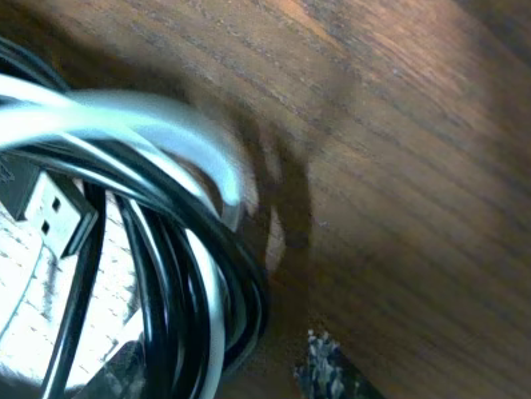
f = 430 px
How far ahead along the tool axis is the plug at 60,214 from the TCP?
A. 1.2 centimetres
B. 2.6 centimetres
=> A
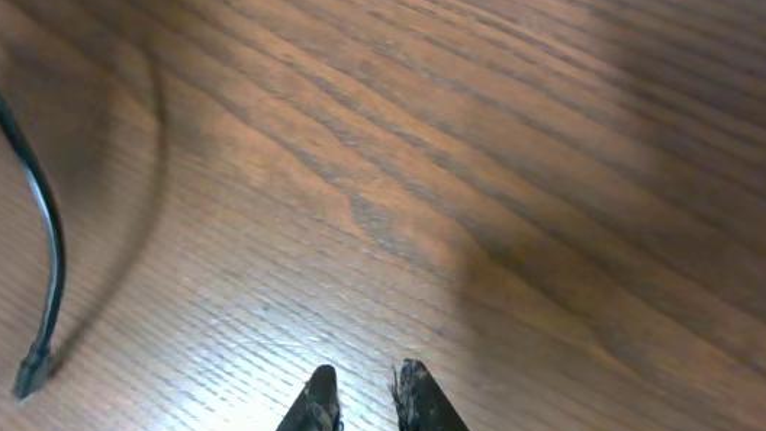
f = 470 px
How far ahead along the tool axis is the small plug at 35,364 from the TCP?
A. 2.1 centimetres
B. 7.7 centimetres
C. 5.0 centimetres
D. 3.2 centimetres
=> B
